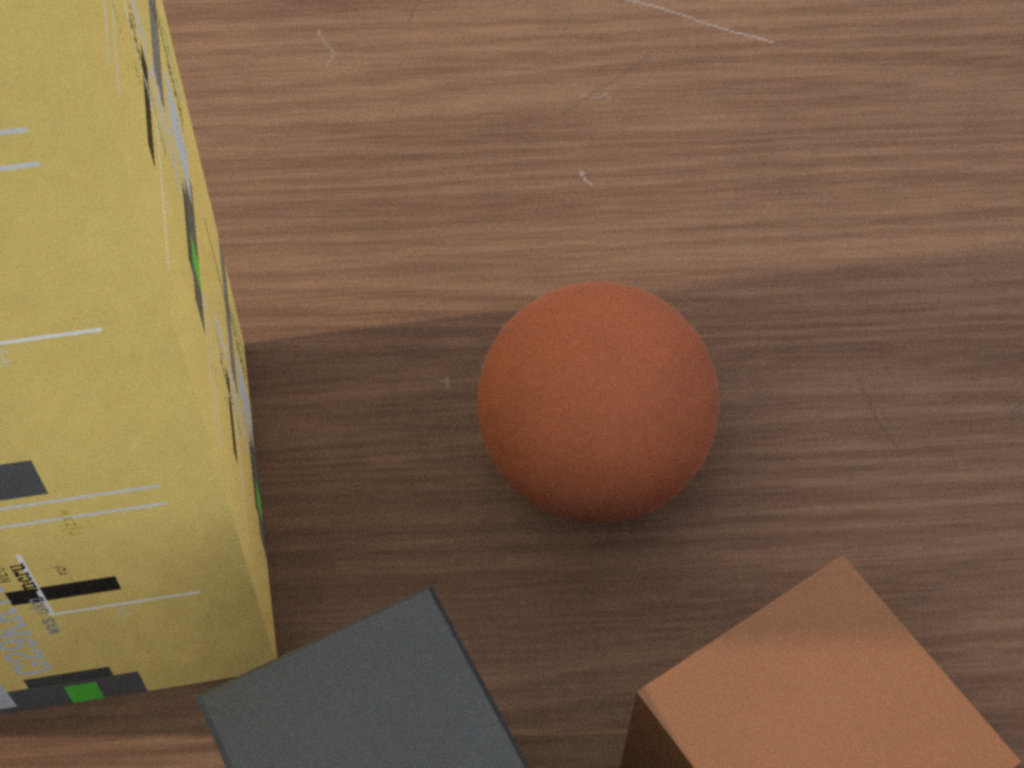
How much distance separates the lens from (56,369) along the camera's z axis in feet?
0.629

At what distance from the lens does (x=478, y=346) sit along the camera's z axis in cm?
31.8

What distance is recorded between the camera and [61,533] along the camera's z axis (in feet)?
0.742

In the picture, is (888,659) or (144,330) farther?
(888,659)

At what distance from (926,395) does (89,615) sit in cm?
16.2

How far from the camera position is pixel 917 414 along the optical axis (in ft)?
1.020

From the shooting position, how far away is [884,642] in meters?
0.244

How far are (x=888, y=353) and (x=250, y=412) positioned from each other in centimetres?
12.5

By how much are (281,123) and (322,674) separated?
164 millimetres

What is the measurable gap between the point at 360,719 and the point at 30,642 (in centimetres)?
7.0

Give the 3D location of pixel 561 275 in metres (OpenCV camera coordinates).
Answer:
(0.010, -0.022, 0.327)

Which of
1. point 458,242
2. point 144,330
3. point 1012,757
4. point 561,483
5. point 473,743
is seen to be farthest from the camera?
point 458,242

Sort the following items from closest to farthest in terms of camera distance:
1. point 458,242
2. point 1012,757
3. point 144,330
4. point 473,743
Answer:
point 144,330 < point 473,743 < point 1012,757 < point 458,242

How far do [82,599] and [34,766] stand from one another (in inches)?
1.78

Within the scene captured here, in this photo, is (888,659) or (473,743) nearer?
(473,743)

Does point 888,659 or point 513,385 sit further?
point 513,385

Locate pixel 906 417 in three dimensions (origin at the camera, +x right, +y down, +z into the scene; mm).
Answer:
(76, 6, 311)

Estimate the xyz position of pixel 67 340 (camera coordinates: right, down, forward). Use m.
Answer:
(-0.051, -0.005, 0.187)

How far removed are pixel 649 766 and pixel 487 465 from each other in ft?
0.237

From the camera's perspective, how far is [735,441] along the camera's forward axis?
307 mm

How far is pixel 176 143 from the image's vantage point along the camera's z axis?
8.95 inches

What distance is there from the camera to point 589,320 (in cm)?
27.0

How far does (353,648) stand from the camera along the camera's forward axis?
217 mm
